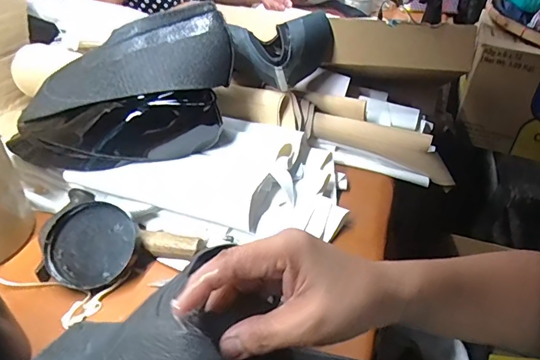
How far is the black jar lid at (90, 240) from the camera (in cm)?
46.5
